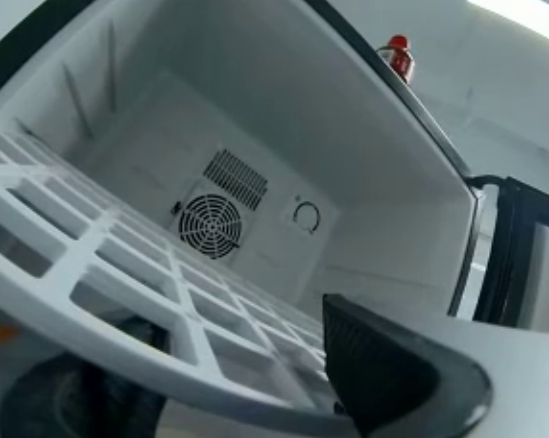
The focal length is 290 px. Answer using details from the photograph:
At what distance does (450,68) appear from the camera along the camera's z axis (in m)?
2.077

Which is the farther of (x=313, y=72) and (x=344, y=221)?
(x=344, y=221)

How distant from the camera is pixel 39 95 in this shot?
0.112 meters

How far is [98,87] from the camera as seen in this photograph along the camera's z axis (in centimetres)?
18.0

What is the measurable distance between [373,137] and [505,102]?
281.3 centimetres

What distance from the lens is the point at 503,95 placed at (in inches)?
80.24

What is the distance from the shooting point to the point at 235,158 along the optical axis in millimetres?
366

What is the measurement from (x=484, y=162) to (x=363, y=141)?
2.854 m

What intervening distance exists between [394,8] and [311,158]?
2296mm

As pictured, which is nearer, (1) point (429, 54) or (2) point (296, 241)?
(2) point (296, 241)

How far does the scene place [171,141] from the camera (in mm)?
323

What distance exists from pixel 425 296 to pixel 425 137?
15.6 centimetres

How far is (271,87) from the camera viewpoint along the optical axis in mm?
271

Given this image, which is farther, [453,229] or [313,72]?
[453,229]

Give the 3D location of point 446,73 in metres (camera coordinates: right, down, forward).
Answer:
(1.538, -1.180, 2.144)

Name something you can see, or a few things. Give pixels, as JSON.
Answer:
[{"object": "shelf", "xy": [45, 231]}]

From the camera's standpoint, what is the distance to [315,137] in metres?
0.317

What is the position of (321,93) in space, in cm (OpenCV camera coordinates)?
(4.5, -11.4, 24.8)
